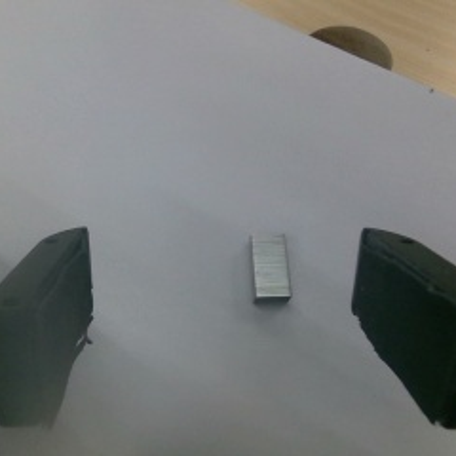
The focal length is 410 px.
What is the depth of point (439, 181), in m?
0.164
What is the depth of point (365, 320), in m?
0.093
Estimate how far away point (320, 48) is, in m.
0.199
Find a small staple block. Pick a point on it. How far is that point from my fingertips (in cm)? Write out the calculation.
Where the fingertips would meet: at (218, 251), depth ≈ 11.2 cm
Small staple block: at (268, 246), depth ≈ 15.2 cm
Ahead = object depth − fingertip depth = 15.2 − 11.2 = 4.0 cm
Right of the fingertips ≈ 2.2 cm
Down from the fingertips ≈ 0.0 cm
Straight-line distance = √(ahead² + right² + down²) = √(4.0² + 2.2² + 0.0²) = 4.6 cm
